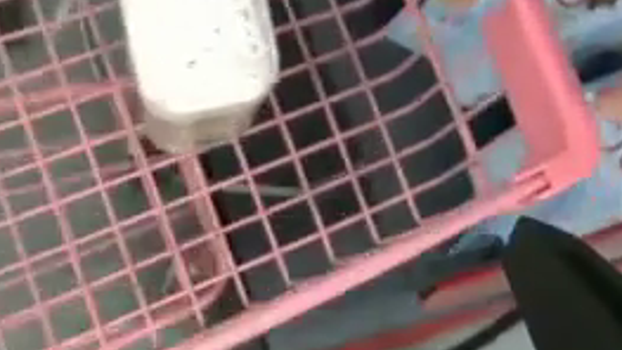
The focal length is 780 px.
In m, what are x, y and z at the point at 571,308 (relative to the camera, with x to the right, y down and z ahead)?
(0.035, 0.019, 0.116)

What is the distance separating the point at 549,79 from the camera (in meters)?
0.338

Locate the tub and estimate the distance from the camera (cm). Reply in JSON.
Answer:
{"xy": [192, 15], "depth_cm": 34.0}

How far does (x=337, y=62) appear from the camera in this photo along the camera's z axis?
0.574m

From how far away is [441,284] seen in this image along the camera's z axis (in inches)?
20.96

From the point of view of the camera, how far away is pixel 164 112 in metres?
0.339

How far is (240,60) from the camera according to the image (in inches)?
13.52

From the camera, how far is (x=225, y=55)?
342mm

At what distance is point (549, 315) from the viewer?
12.0 centimetres

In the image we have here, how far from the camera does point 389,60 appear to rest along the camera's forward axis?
0.572 metres
